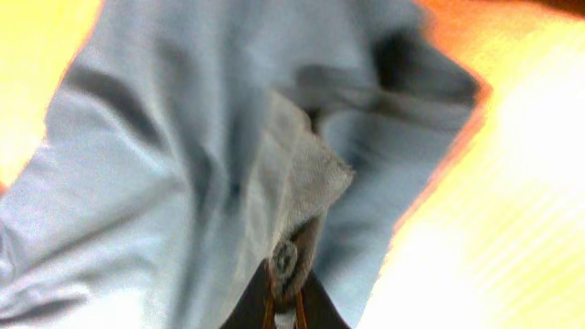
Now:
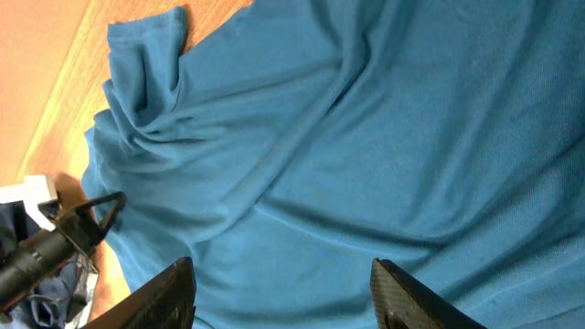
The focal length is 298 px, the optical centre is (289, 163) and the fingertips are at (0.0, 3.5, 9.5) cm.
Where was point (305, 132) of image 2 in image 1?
[184, 261]
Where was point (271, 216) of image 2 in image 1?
out of view
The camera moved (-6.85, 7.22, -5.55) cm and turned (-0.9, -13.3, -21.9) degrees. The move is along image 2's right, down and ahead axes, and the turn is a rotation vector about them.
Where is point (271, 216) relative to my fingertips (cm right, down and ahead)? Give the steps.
Match in image 1: out of view, so can't triangulate
Depth ≈ 33.9 cm
Right of the camera = (x - centre x) × depth / focal length = (271 - 289) × 33.9 / 298 = -2.0 cm
Down from the camera = (y - centre y) × depth / focal length = (216 - 163) × 33.9 / 298 = 6.0 cm
From the fingertips = (right, down, depth) - fingertips = (-2.0, 6.0, 33.9) - (0.0, 3.5, 9.5) = (-2.0, 2.5, 24.4) cm
Between the fingers? no
